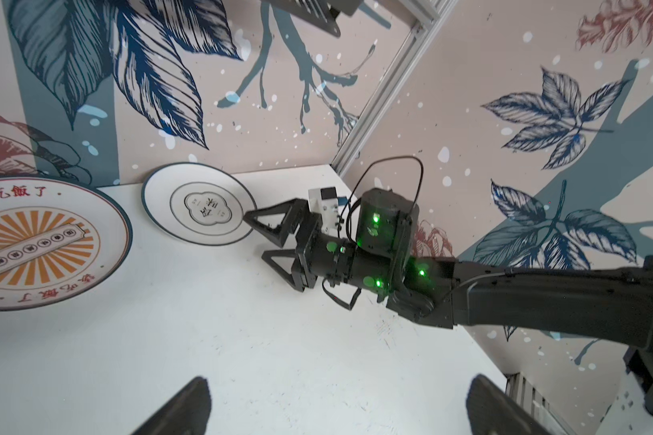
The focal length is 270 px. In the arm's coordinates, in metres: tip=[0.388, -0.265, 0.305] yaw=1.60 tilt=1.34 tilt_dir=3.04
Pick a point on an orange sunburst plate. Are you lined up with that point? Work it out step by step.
Orange sunburst plate: at (34, 245)
Going straight down, the gripper lands: below the picture
Error right in the picture ≈ -0.246 m
Error up in the picture ≈ 0.192 m
Picture right, in the arm's axes = (cos(yaw), sin(yaw)) = (cos(1.60), sin(1.60)) = (-0.029, 1.000)
Picture up, in the arm's axes = (-sin(yaw), cos(yaw)) = (-1.000, -0.029)
Move = error right · picture right + error up · picture up = -0.246 · (-0.029, 1.000) + 0.192 · (-1.000, -0.029) = (-0.185, -0.252) m
Goal = tip + move = (0.388, -0.265) + (-0.185, -0.252) = (0.203, -0.517) m
Distance to move = √((-0.185)² + (-0.252)²) = 0.313 m
Lined up (within 0.02 m)? 0.313 ≥ 0.02, so no
